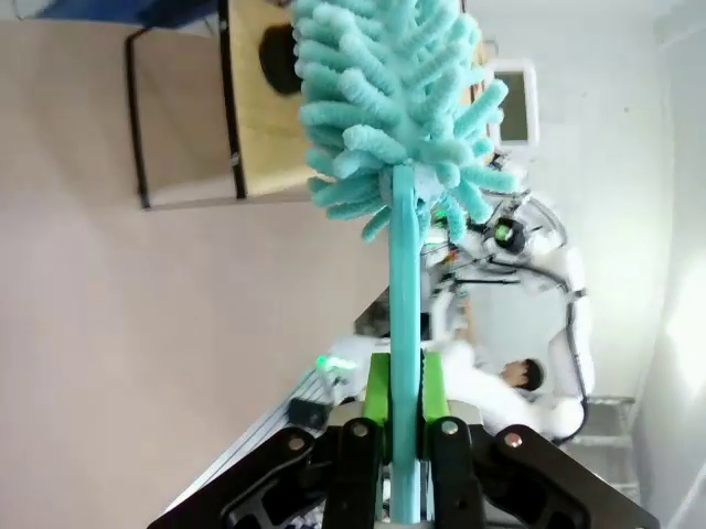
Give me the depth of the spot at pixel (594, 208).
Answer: It's 290.2cm away.
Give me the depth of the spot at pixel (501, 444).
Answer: It's 8.9cm away.
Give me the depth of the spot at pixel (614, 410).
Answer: It's 319.1cm away.
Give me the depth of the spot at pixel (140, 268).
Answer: It's 41.6cm away.
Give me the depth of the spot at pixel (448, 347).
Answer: It's 102.7cm away.
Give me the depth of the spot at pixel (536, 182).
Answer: It's 309.9cm away.
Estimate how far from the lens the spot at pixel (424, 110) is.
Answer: Maybe 13.0cm.
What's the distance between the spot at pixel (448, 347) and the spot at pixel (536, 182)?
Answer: approx 262.2cm
